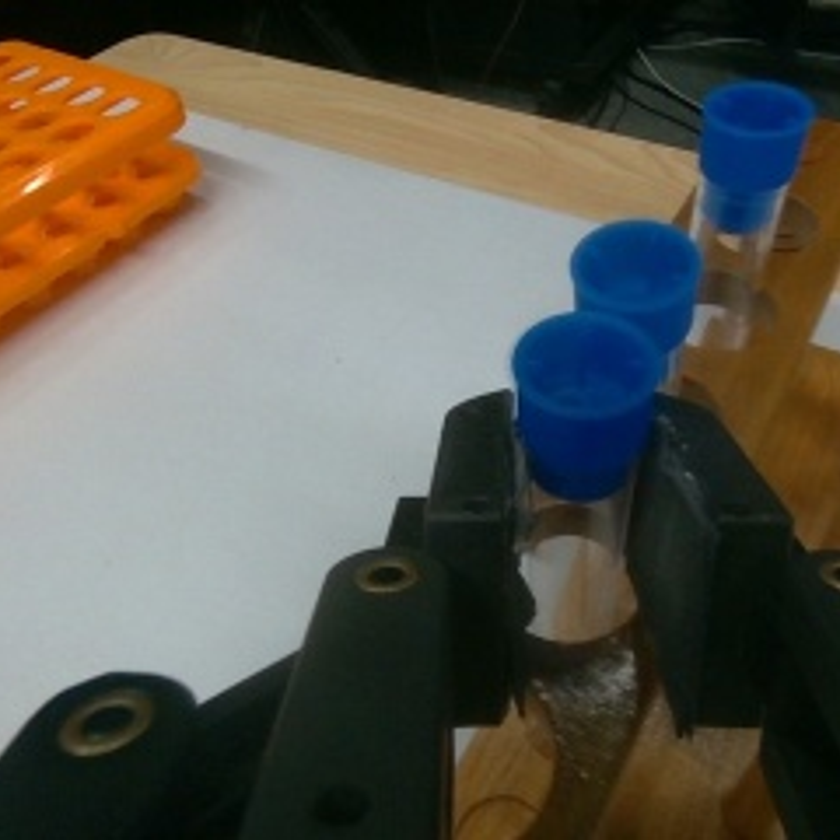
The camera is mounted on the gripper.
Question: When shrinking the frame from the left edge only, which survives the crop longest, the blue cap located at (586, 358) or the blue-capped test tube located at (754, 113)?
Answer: the blue-capped test tube

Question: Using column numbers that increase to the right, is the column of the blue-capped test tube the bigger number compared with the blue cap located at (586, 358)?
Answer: yes

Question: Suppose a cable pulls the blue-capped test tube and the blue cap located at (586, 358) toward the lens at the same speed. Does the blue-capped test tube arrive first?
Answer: no

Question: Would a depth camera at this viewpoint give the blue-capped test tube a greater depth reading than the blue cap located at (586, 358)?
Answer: yes

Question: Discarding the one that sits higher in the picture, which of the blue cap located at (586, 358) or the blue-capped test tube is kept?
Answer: the blue cap

